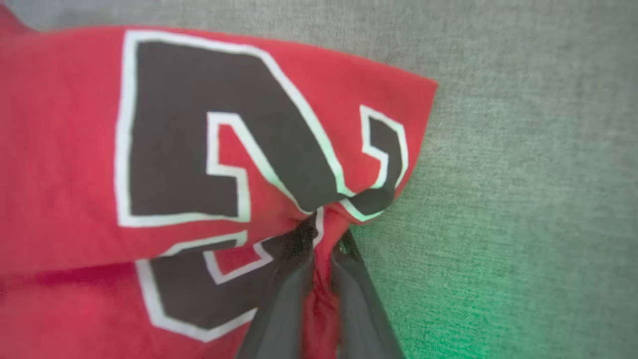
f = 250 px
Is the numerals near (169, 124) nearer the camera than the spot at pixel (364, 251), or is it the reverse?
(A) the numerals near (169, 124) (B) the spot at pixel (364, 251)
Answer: A
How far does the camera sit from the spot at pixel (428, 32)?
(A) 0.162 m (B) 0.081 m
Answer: B
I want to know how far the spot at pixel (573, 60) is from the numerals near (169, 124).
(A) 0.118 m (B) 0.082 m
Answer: A
